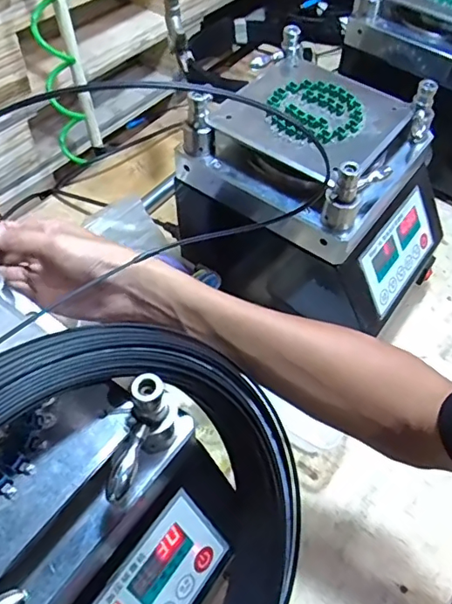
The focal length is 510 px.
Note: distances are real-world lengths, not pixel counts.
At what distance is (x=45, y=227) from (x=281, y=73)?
1.156 ft

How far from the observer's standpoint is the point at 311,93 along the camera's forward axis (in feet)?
1.805

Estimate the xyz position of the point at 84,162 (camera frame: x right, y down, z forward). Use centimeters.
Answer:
(-24.0, -23.9, 88.8)

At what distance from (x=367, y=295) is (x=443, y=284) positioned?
10.17 inches

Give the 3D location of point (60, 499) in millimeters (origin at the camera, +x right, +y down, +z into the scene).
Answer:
(-96, 114, 315)

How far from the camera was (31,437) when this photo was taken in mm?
333

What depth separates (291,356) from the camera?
0.401 meters

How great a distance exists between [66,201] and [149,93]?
13.69 inches

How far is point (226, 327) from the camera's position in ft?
1.351

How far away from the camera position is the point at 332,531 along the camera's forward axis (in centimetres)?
55.8

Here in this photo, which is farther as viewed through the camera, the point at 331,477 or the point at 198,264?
the point at 198,264

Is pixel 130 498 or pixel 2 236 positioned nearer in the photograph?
pixel 130 498

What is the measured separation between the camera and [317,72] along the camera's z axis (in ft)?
1.929

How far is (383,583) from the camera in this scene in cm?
53.5

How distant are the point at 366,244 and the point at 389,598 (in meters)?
0.362

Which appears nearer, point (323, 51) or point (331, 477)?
point (331, 477)

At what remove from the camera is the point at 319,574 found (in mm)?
535

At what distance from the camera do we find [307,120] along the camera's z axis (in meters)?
0.516

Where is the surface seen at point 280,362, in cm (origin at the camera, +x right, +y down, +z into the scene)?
(4.3, 4.7, 40.4)

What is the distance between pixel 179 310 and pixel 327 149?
234mm

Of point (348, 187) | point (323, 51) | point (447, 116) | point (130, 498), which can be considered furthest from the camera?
point (323, 51)

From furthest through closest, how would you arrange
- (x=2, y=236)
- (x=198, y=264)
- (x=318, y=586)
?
(x=198, y=264)
(x=318, y=586)
(x=2, y=236)

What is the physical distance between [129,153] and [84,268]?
21.02 inches
